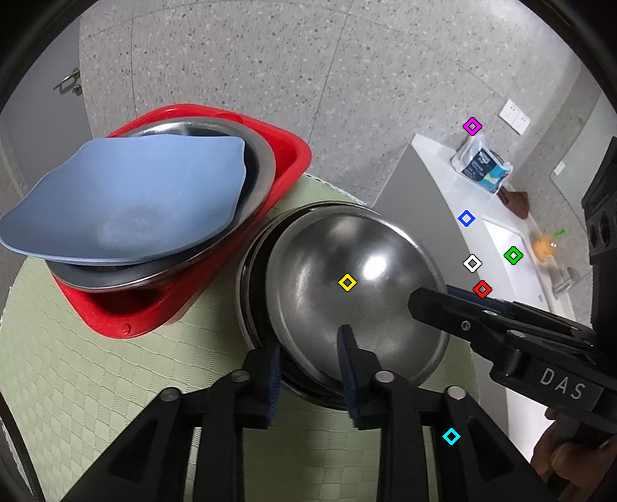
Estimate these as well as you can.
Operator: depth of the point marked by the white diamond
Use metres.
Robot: About 0.467 m
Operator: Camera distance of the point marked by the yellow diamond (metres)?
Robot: About 0.171 m
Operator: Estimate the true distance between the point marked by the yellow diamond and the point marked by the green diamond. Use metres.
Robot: About 0.820 m
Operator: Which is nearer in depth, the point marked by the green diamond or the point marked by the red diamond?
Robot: The point marked by the red diamond
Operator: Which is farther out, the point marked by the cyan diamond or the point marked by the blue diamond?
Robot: The point marked by the blue diamond
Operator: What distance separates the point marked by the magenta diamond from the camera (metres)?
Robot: About 0.643 m
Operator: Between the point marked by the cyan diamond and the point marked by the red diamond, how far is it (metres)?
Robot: About 0.513 m
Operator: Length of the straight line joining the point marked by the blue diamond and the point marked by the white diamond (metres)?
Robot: About 0.165 m
